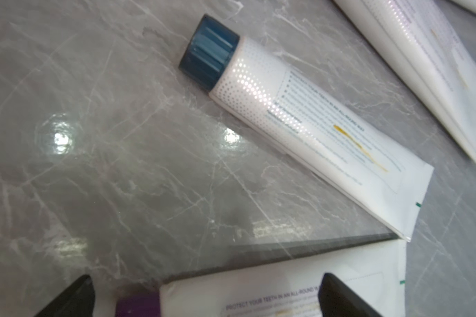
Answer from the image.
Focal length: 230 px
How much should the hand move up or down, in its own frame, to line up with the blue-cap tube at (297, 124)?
2.0 inches up
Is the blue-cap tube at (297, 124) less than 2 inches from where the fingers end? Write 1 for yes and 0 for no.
0
